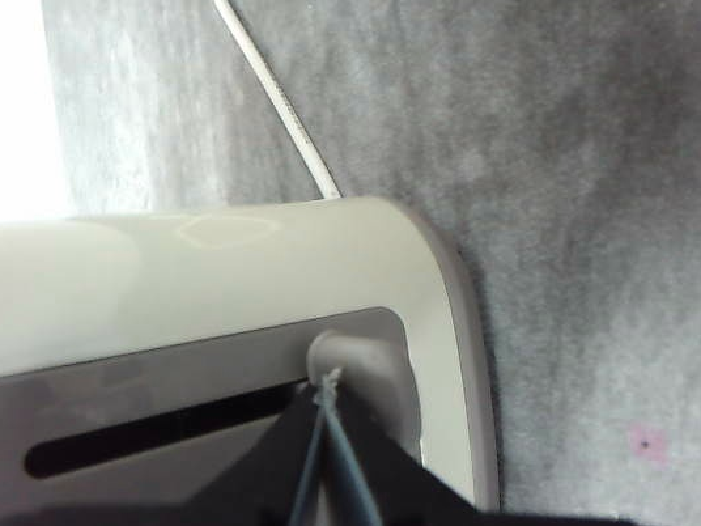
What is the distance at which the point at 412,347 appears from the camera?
16.6cm

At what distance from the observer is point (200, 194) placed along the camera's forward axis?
16.40 inches

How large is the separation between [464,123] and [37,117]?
1022mm

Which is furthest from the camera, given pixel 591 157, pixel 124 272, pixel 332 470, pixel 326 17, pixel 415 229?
pixel 326 17

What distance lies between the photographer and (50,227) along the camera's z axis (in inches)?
5.67

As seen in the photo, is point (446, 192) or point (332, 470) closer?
point (332, 470)

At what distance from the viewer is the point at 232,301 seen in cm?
14.3

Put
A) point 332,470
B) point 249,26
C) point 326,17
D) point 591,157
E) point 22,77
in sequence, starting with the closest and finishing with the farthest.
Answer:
point 332,470 → point 591,157 → point 326,17 → point 249,26 → point 22,77

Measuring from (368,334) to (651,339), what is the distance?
0.072 metres

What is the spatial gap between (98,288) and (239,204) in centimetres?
23.3

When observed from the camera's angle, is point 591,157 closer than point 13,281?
No

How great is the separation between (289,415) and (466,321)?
3.39 inches

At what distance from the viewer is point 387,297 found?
0.166 meters

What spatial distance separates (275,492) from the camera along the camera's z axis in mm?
82

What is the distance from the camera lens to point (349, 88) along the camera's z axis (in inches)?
9.82

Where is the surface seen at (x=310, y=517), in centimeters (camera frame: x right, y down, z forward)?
(-0.7, 4.3, 9.9)

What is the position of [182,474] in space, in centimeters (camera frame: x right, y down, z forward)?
(-3.7, 4.7, 12.8)

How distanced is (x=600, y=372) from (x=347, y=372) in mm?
73

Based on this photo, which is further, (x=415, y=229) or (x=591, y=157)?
(x=415, y=229)

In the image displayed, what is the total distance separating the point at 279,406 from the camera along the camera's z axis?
0.482 feet

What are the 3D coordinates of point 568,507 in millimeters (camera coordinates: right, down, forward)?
(66, 74, 180)

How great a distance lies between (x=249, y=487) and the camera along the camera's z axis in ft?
0.272

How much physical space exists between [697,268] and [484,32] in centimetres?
9.5
